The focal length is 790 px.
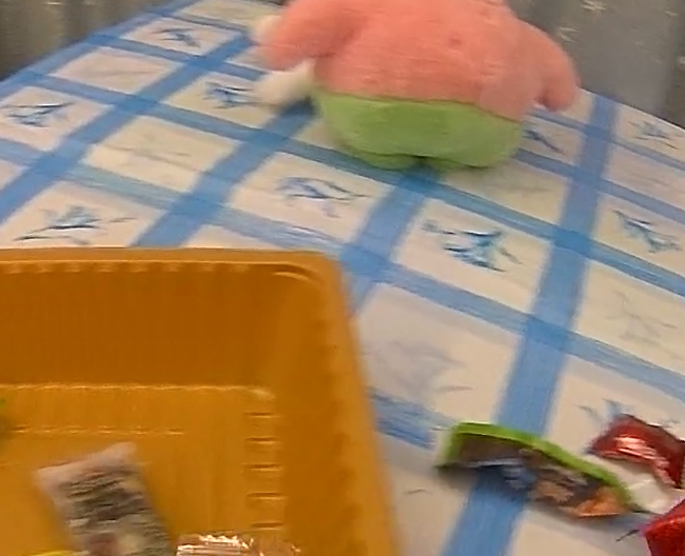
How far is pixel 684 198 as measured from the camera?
64.9cm

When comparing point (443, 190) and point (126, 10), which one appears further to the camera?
point (126, 10)

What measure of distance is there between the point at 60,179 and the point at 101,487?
0.956ft

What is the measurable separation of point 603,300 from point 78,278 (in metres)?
0.33

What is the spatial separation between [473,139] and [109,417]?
1.082 ft

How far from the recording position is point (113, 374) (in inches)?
14.72

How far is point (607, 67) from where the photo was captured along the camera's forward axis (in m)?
0.79

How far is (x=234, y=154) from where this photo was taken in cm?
57.5

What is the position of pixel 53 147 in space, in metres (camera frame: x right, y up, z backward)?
(-0.212, 0.103, -0.558)

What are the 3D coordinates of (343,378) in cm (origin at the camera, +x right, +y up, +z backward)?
(0.0, -4.0, -31.4)

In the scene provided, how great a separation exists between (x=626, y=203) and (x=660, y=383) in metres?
0.21

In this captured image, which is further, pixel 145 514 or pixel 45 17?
pixel 45 17

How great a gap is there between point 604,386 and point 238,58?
1.546 feet

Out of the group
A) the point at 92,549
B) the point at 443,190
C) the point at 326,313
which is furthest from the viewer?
the point at 443,190

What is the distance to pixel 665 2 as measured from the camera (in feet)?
2.37

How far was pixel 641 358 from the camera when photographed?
1.504ft

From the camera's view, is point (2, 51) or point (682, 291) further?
point (2, 51)

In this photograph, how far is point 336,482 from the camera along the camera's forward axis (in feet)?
0.94

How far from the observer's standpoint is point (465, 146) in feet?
1.84

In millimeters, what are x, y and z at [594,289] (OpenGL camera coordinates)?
(168, -3, -507)

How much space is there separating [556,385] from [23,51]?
3.265ft

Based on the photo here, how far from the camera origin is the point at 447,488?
1.176 ft

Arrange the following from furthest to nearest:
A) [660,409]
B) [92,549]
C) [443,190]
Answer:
1. [443,190]
2. [660,409]
3. [92,549]
